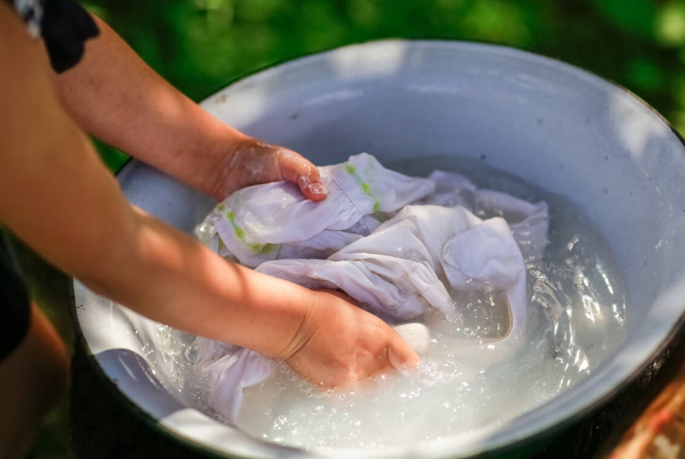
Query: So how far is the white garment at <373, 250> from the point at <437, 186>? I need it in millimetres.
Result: 164 mm
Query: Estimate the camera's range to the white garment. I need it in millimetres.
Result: 909 mm
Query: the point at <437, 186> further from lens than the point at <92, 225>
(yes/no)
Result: Yes
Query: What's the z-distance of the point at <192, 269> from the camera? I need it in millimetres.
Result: 745 mm
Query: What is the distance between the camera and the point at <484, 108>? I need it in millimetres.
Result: 1020 mm
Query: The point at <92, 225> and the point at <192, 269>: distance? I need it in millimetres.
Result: 88 mm
